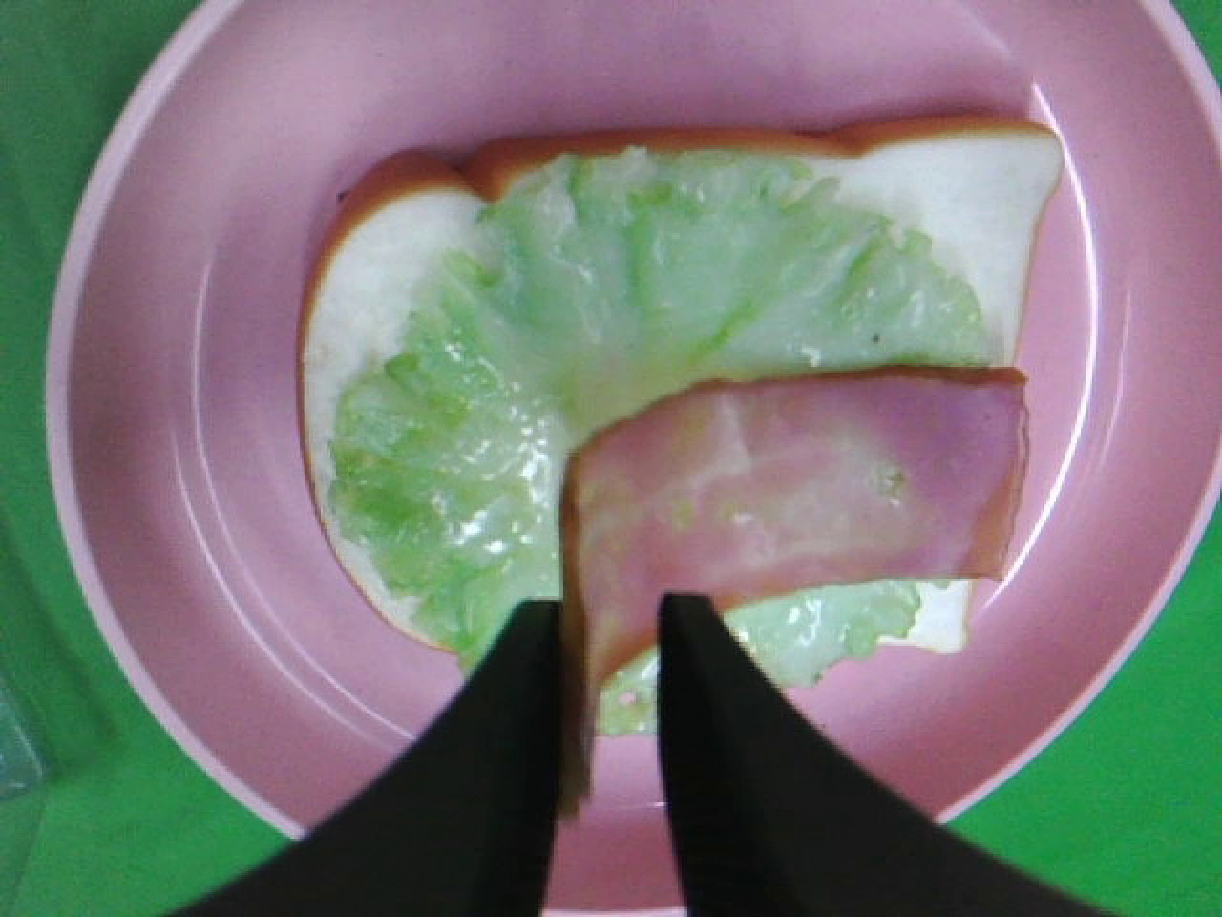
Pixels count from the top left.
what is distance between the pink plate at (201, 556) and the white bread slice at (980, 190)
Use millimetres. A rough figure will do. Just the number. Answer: 151
